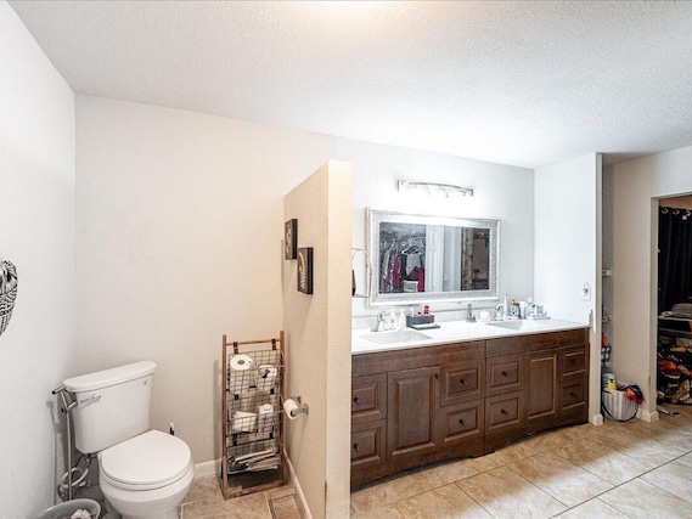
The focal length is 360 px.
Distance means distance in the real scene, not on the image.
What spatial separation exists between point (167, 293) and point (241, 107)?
1284 millimetres

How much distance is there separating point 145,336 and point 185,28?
5.69 ft

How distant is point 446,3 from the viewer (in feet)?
4.36

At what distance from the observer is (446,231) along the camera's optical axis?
3236mm

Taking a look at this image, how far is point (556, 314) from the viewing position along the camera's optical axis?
11.4ft

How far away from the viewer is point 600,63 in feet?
5.68

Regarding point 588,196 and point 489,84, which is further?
point 588,196

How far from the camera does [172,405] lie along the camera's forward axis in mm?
2315

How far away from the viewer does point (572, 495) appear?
2.16 m

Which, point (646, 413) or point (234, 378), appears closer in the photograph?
point (234, 378)

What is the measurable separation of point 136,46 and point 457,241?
2709 millimetres

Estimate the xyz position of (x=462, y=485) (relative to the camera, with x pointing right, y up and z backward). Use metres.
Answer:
(0.75, -1.44, -2.26)

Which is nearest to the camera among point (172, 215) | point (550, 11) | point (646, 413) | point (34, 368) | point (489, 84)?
point (550, 11)

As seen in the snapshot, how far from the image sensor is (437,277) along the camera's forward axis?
10.4ft

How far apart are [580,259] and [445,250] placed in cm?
125

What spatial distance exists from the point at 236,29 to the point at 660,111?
259 cm

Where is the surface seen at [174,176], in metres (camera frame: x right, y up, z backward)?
(-1.11, 0.54, -2.32)

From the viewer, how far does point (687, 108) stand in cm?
222

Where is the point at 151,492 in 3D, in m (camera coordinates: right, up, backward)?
(-0.87, -1.05, -1.61)

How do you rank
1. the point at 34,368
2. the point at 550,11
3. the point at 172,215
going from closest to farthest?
the point at 550,11 < the point at 34,368 < the point at 172,215

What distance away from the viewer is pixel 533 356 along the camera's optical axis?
281 cm

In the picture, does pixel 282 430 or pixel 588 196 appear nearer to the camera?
pixel 282 430

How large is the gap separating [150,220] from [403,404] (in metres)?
2.00
